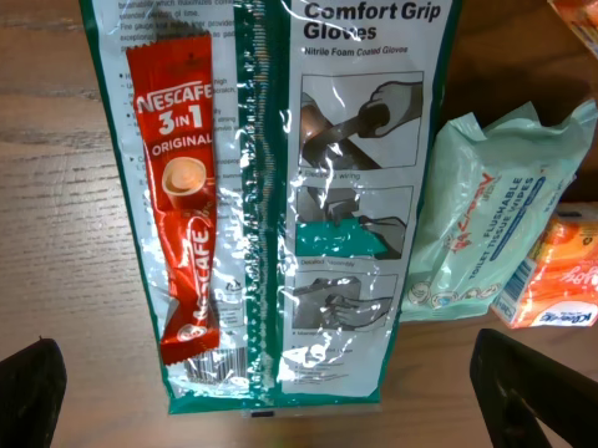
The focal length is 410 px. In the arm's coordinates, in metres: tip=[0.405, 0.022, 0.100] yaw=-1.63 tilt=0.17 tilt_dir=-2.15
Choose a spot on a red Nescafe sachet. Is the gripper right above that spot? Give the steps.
Red Nescafe sachet: at (181, 198)
Going straight down, the gripper lands at: (228, 194)
Error right in the image ≈ -0.020 m
Error up in the image ≈ 0.003 m
Image right, in the arm's axes = (cos(yaw), sin(yaw)) = (cos(-1.63), sin(-1.63)) = (-0.059, -0.998)
Image up, in the arm's axes = (-sin(yaw), cos(yaw)) = (0.998, -0.059)
Move = error right × image right + error up × image up = -0.020 × (-0.059, -0.998) + 0.003 × (0.998, -0.059) = (0.004, 0.020) m
Goal = tip + move = (0.405, 0.022) + (0.004, 0.020) = (0.409, 0.042) m
Distance to move = √(0.004² + 0.020²) = 0.02040 m
Lined up (within 0.02 m)? 0.02040 ≥ 0.02, so no
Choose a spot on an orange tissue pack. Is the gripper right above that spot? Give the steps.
Orange tissue pack: at (579, 269)
Going straight down, the gripper lands at: (228, 194)
Error right in the image ≈ 0.181 m
Error up in the image ≈ -0.048 m
Image right, in the arm's axes = (cos(yaw), sin(yaw)) = (cos(-1.63), sin(-1.63)) = (-0.059, -0.998)
Image up, in the arm's axes = (-sin(yaw), cos(yaw)) = (0.998, -0.059)
Move = error right × image right + error up × image up = 0.181 × (-0.059, -0.998) + (-0.048) × (0.998, -0.059) = (-0.059, -0.178) m
Goal = tip + move = (0.405, 0.022) + (-0.059, -0.178) = (0.346, -0.156) m
Distance to move = √((-0.059)² + (-0.178)²) = 0.188 m
Lined up (within 0.02 m)? 0.188 ≥ 0.02, so no
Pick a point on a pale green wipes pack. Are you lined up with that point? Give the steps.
Pale green wipes pack: at (493, 213)
Going straight down, the gripper lands at: (228, 194)
Error right in the image ≈ 0.119 m
Error up in the image ≈ -0.009 m
Image right, in the arm's axes = (cos(yaw), sin(yaw)) = (cos(-1.63), sin(-1.63)) = (-0.059, -0.998)
Image up, in the arm's axes = (-sin(yaw), cos(yaw)) = (0.998, -0.059)
Move = error right × image right + error up × image up = 0.119 × (-0.059, -0.998) + (-0.009) × (0.998, -0.059) = (-0.016, -0.118) m
Goal = tip + move = (0.405, 0.022) + (-0.016, -0.118) = (0.389, -0.096) m
Distance to move = √((-0.016)² + (-0.118)²) = 0.119 m
Lined up (within 0.02 m)? 0.119 ≥ 0.02, so no
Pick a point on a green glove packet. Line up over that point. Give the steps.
Green glove packet: at (344, 187)
Going straight down, the gripper lands at: (228, 194)
Error right in the image ≈ 0.050 m
Error up in the image ≈ 0.004 m
Image right, in the arm's axes = (cos(yaw), sin(yaw)) = (cos(-1.63), sin(-1.63)) = (-0.059, -0.998)
Image up, in the arm's axes = (-sin(yaw), cos(yaw)) = (0.998, -0.059)
Move = error right × image right + error up × image up = 0.050 × (-0.059, -0.998) + 0.004 × (0.998, -0.059) = (0.001, -0.050) m
Goal = tip + move = (0.405, 0.022) + (0.001, -0.050) = (0.406, -0.028) m
Distance to move = √(0.001² + (-0.050)²) = 0.050 m
Lined up to begin with (within 0.02 m)? 0.050 ≥ 0.02, so no
